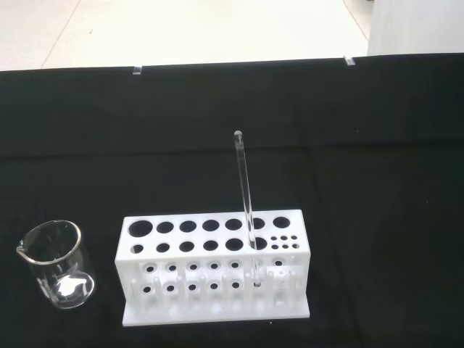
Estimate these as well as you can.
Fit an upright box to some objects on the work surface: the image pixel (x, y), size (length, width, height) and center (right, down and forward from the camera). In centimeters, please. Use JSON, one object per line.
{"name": "white test tube rack", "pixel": [196, 267], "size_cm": [22.4, 9.7, 9.0], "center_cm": [-2.1, 11.7, 55.6]}
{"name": "glass beaker", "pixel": [54, 251], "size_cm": [6.6, 6.6, 9.7], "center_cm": [-21.2, 11.7, 55.9]}

